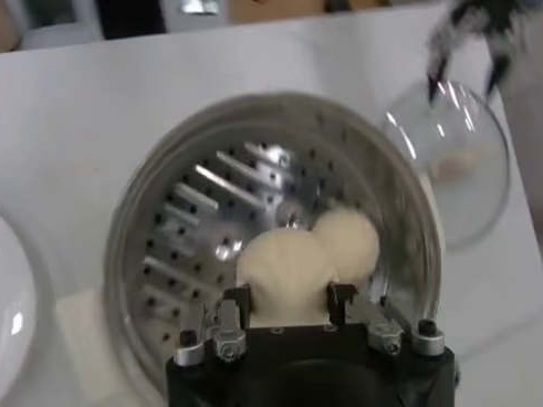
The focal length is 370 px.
(1) Does the spot at <313, 365> appear closer to the camera than the spot at <17, 254> in this picture? Yes or no?
Solution: yes
(2) Find the distance between the spot at <342, 20> and the camera. In centimetres, please. A rough figure will do.
Solution: 59
(3) By how much does the camera's distance to the spot at <532, 91> exceed its distance to the spot at <455, 225> (centimetres)? A rough figure will do.
Solution: 27
(4) Less than 6 cm from the camera: is that where the spot at <246, 361> is? Yes or no?
Solution: no
(5) Let me know the depth of the spot at <166, 145>. In centimetres, please. A rough figure will do.
Solution: 27
(6) Let me check the distance from the spot at <532, 91> to the spot at <166, 145>. In centimetres, please. A rough figure will do.
Solution: 98
